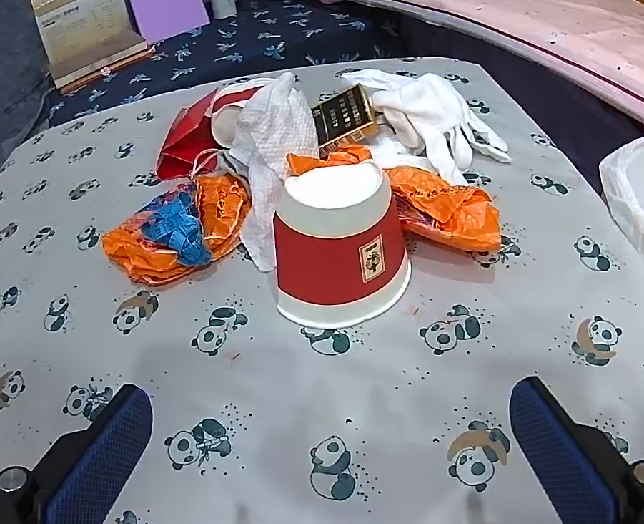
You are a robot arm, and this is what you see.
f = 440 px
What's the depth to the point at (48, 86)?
79 cm.
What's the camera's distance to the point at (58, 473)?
That's 7 cm.
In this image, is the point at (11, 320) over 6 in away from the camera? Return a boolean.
True
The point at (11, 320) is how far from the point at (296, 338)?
approx 23 cm
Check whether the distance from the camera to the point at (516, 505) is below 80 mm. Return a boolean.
False
